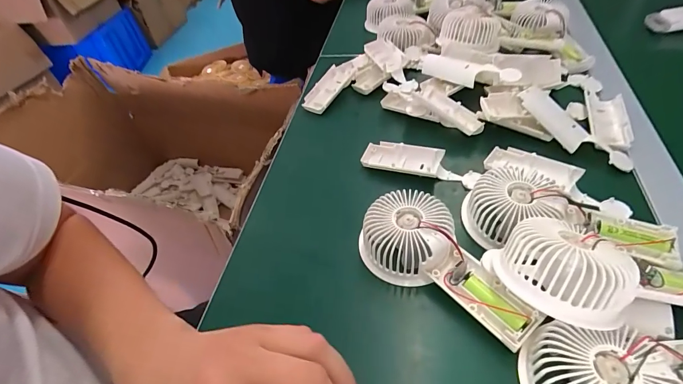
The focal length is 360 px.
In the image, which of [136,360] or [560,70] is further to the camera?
[560,70]

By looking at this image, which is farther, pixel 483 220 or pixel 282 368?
pixel 483 220

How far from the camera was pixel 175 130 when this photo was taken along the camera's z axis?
1022 mm

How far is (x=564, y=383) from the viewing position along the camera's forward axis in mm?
231

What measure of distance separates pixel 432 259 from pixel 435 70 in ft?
1.007

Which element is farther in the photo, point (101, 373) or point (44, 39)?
point (44, 39)

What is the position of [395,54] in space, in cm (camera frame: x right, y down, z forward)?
(7.9, -20.0, 52.3)

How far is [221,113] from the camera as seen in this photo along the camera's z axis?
0.864m

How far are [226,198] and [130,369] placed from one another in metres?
0.892

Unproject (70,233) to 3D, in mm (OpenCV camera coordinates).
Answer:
(-250, 38, 333)

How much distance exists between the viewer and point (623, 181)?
36.9cm

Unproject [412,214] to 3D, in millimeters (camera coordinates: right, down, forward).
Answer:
(63, 20, 322)

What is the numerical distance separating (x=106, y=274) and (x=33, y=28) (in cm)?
231.3

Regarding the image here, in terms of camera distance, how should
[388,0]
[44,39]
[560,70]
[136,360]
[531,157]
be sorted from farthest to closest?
[44,39], [388,0], [560,70], [531,157], [136,360]

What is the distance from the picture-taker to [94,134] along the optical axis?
116.8 cm

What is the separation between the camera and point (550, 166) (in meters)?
0.373

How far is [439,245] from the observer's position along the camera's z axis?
0.302 meters

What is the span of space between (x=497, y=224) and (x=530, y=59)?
248 mm

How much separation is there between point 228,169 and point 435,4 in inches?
28.98

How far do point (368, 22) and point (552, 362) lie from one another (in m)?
0.578

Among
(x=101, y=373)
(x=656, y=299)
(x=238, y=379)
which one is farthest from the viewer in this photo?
(x=101, y=373)

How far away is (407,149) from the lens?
41.6cm

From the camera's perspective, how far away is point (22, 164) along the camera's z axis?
0.292 m
